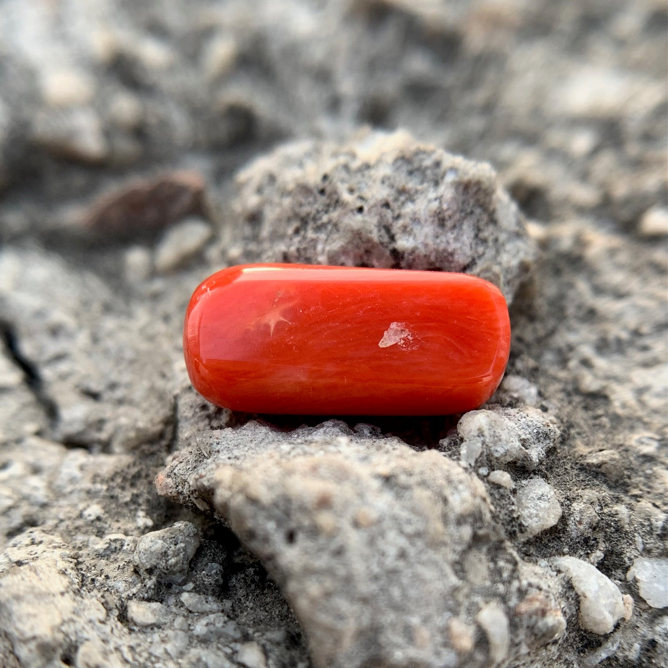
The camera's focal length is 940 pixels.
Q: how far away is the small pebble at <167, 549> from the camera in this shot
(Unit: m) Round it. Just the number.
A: 0.04
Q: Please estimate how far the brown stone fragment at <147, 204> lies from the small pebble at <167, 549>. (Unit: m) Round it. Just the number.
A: 0.02
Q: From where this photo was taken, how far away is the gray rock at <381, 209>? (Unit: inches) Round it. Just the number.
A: 2
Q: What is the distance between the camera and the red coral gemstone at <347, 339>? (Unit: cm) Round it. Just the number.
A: 4
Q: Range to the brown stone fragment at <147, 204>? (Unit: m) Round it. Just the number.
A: 0.06
